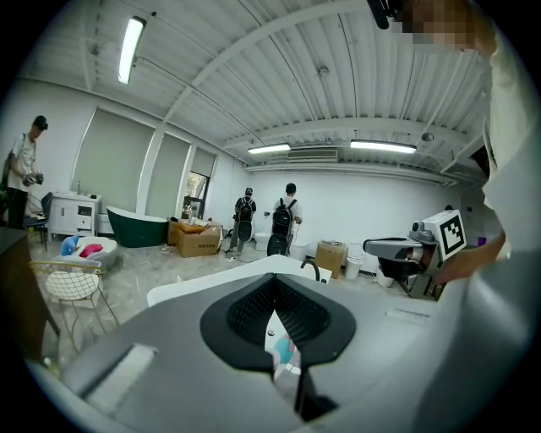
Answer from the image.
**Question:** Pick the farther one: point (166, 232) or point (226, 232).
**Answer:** Ranking point (166, 232) and point (226, 232) by depth, the farther comes out as point (226, 232).

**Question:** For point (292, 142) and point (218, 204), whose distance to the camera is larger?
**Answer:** Of the two, point (292, 142) and point (218, 204), the farther is point (218, 204).

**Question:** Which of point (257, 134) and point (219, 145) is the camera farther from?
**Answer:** Between point (219, 145) and point (257, 134), the one that lies farther from the camera is point (219, 145).

